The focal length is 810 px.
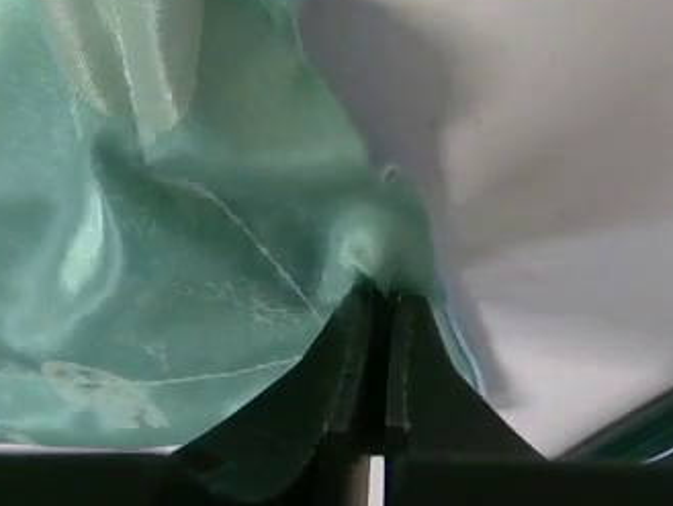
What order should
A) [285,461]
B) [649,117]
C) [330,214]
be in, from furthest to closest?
[330,214] > [649,117] > [285,461]

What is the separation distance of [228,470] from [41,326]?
11.8cm

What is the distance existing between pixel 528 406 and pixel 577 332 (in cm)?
2.6

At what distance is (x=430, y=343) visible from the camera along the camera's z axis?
0.12 meters

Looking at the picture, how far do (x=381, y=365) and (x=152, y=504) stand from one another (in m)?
0.08

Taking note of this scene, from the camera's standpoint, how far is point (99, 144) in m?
0.14

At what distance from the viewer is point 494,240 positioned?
14.2 centimetres

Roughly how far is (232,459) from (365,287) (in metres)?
0.07

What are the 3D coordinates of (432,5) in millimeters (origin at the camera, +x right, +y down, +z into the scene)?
(14, -36, 115)

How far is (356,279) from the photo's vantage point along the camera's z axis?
0.478 ft

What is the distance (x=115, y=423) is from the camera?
0.20 metres

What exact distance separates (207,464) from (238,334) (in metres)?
0.09

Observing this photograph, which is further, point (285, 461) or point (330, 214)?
point (330, 214)

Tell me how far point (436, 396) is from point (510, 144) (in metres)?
0.05

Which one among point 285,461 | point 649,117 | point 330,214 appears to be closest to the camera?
point 285,461

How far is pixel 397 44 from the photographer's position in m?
0.12

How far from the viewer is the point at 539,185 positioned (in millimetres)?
132

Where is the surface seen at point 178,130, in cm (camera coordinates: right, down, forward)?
(-2.6, -2.0, 13.5)

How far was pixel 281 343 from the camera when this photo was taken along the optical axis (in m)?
0.17

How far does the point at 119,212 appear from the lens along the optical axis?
0.15 meters

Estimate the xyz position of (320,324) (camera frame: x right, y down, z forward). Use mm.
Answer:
(-3, 14, 160)

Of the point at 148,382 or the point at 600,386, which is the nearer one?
the point at 600,386

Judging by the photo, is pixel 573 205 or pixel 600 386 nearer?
pixel 573 205
